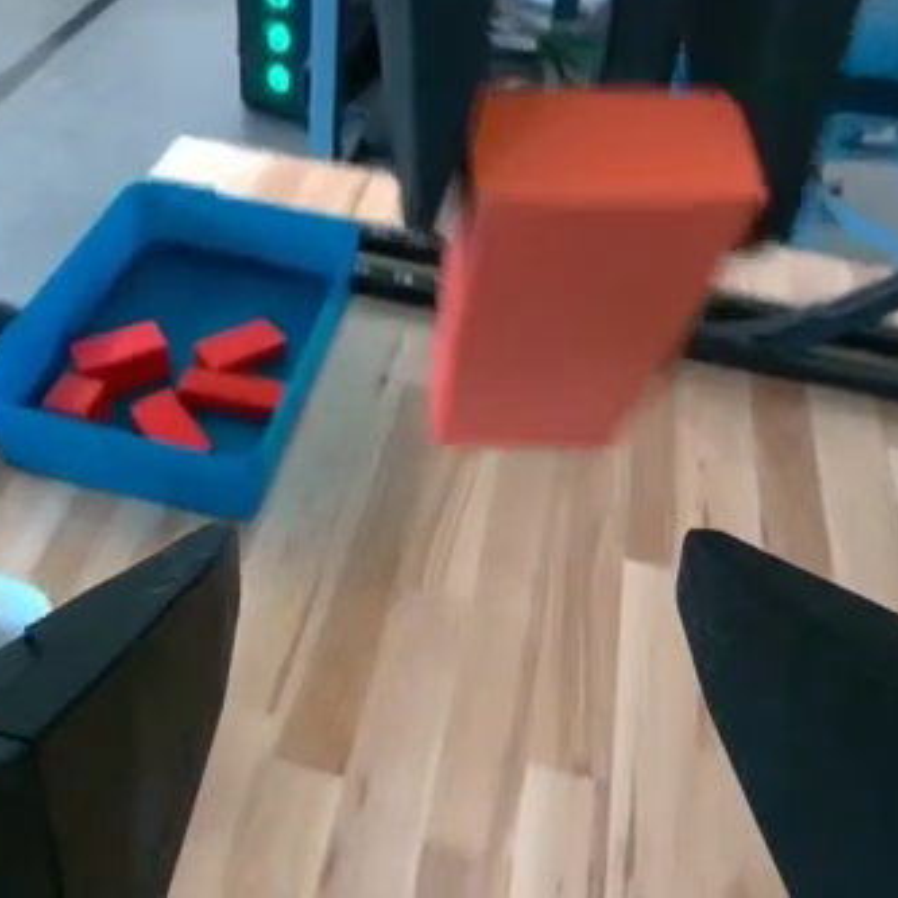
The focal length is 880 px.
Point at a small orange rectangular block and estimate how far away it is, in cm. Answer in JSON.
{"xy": [238, 349], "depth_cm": 62.2}
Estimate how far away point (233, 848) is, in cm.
40.8
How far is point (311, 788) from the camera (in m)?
0.429
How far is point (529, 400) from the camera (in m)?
0.132
